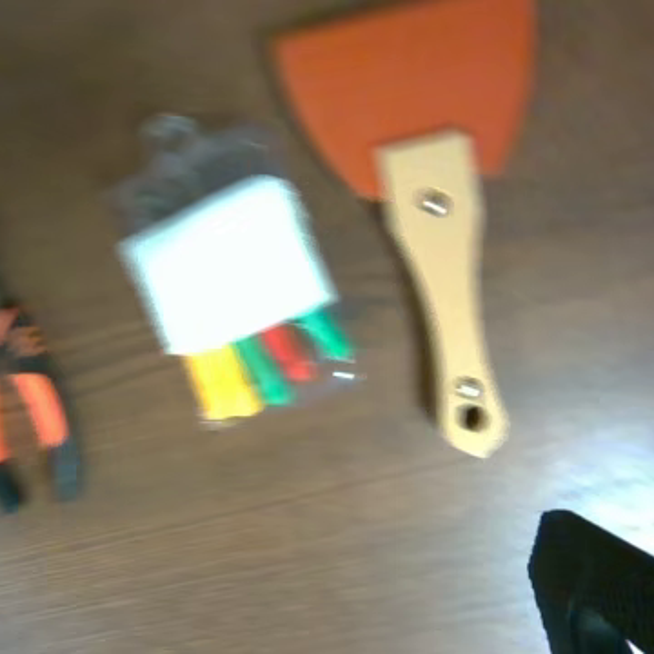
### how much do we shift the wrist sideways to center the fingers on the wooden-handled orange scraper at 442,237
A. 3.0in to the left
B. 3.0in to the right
B

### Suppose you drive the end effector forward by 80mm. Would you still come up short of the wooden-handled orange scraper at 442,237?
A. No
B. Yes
B

